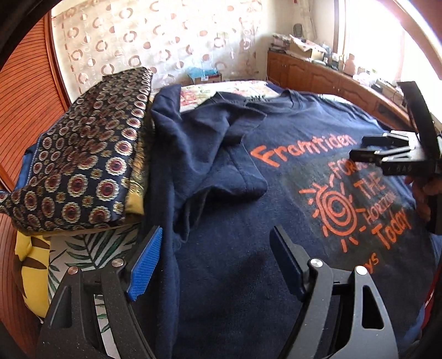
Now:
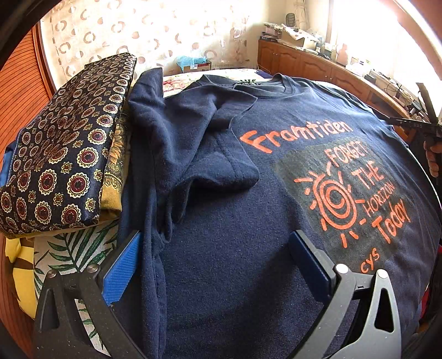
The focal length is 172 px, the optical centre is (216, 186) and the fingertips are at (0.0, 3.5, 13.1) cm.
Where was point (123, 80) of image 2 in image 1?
[143, 95]
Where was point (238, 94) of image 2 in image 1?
[249, 111]
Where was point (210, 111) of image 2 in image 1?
[224, 127]
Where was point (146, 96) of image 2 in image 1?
[166, 107]
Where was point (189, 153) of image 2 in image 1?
[206, 165]
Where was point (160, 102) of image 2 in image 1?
[178, 116]
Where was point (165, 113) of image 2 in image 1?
[183, 127]
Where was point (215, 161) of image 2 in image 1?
[229, 173]
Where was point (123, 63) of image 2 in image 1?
[141, 77]
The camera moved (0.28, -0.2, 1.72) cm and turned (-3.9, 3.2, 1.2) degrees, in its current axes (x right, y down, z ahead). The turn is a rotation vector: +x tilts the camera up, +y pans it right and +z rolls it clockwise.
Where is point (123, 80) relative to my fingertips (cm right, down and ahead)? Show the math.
In image 1: (143, 95)
Lens distortion: too large to triangulate
Estimated depth ≈ 14.7 cm
Right of the camera ≈ -10.6 cm
Down from the camera ≈ -12.2 cm
Offset = (right, down, depth) - fingertips = (-10.6, -12.2, 14.7) - (0.0, 3.5, 13.1) = (-10.6, -15.7, 1.6) cm
Is that point where the fingertips would close? no
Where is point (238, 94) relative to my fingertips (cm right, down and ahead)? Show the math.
In image 1: (249, 111)
Lens distortion: too large to triangulate
Estimated depth ≈ 18.6 cm
Right of the camera ≈ 2.7 cm
Down from the camera ≈ -11.3 cm
Offset = (right, down, depth) - fingertips = (2.7, -11.3, 18.6) - (0.0, 3.5, 13.1) = (2.7, -14.8, 5.5) cm
Is that point where the fingertips would close? no
